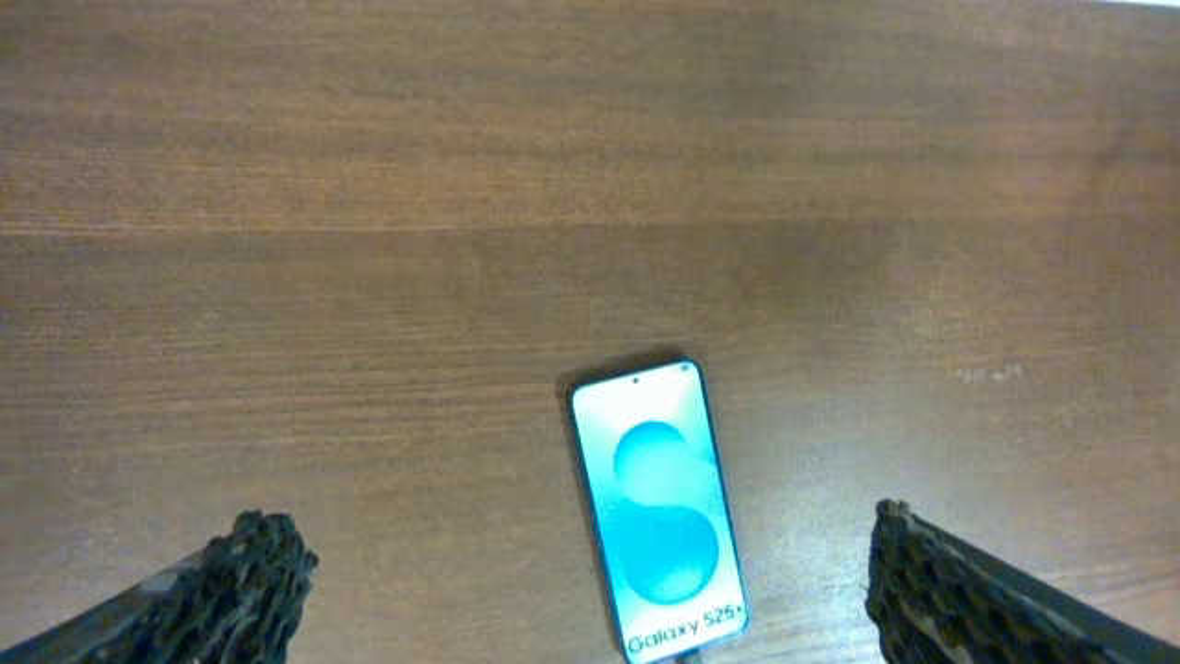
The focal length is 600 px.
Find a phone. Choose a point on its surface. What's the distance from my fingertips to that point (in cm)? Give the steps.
Where the fingertips would meet: pixel (585, 545), depth ≈ 9.5 cm
Phone: pixel (640, 412), depth ≈ 31.8 cm
Forward = object depth - fingertip depth = 31.8 - 9.5 = 22.3 cm
Right of the fingertips ≈ 2.7 cm
Down from the fingertips ≈ 0.8 cm
Total distance = sqrt(forward^2 + right^2 + down^2) = sqrt(22.3^2 + 2.7^2 + 0.8^2) = 22.5 cm
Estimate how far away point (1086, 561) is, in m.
0.410
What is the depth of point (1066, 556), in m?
0.405
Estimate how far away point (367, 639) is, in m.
0.291
